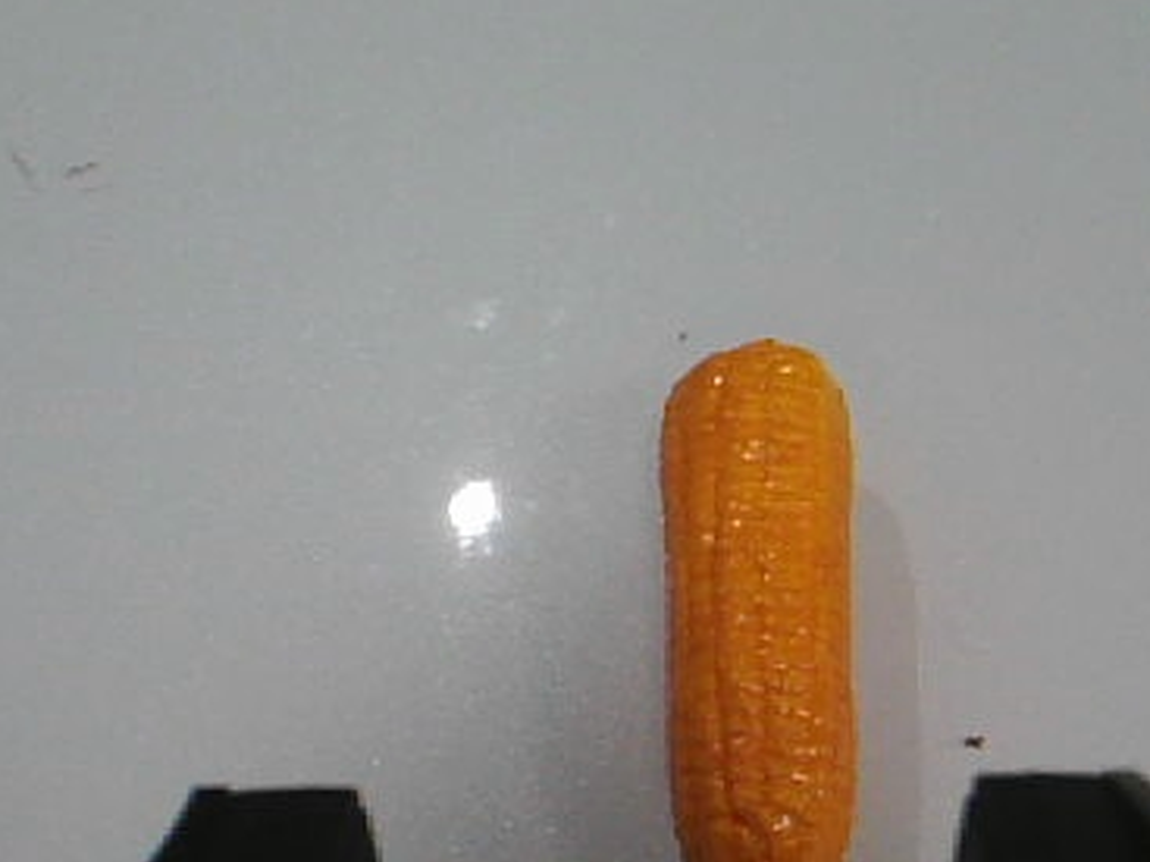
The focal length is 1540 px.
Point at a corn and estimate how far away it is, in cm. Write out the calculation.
Location: (753, 434)
Edges: (667, 651), (846, 649)
Span in pixels = √((846 − 667)² + (651 − 649)²) = 179 px
Physical span ≈ 3.7 cm
Depth = focal length × physical span / span in pixels = 1540 × 3.7 / 179 = 31.8 cm
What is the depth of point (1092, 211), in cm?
41.0
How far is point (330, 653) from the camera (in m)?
0.379
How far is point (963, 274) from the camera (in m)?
0.406
